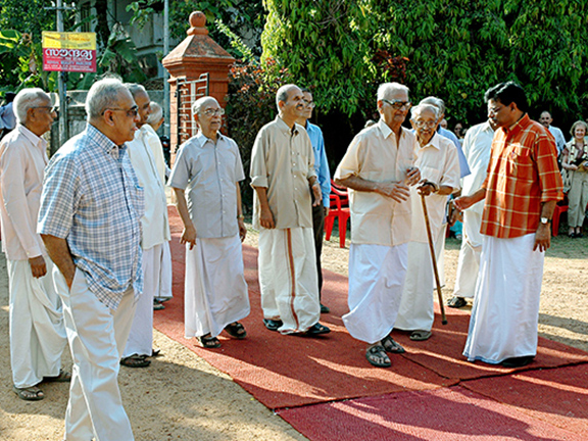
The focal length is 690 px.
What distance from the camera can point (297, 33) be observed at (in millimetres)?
12906

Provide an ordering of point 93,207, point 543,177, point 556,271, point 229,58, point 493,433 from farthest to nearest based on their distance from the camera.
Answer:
point 229,58 > point 556,271 > point 543,177 > point 493,433 > point 93,207

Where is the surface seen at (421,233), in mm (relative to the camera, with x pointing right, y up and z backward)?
(1143, -115, -6218)

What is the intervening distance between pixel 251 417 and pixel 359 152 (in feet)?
7.48

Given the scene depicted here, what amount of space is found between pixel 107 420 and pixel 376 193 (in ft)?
9.51

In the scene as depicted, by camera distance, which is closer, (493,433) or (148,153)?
(493,433)

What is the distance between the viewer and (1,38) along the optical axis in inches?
815

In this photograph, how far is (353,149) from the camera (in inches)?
217

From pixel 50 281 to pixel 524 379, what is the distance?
346cm

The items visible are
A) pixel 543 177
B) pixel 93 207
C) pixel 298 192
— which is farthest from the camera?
pixel 298 192

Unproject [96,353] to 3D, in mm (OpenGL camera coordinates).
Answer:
(-969, -653, -3388)

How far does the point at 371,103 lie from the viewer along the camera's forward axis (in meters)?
13.7

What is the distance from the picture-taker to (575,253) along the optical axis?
10.6 metres

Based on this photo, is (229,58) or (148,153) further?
(229,58)

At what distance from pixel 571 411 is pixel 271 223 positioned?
2.82 meters

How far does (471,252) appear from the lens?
7.23 metres

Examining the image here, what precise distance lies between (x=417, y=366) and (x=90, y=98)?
3182 mm

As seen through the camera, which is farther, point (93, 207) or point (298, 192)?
point (298, 192)

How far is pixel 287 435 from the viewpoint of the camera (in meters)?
4.02

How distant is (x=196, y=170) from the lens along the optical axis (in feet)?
18.9

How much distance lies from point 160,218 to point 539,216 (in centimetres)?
296

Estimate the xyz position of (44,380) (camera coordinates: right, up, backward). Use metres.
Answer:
(-1.77, -1.13, -4.90)

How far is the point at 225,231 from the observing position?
5.78 metres
